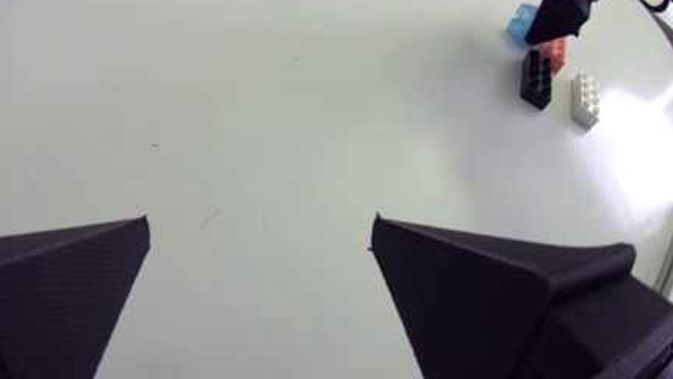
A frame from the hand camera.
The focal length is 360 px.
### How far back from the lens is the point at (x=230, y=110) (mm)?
273 millimetres.

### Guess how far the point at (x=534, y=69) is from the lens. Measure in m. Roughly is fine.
0.32 metres.

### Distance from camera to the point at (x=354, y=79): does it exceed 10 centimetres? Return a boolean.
True

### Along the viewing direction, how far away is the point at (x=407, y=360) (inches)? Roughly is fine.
9 inches.

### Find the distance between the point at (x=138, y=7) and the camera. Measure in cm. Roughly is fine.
31 centimetres.

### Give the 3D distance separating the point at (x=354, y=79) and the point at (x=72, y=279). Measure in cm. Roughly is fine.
28 centimetres.

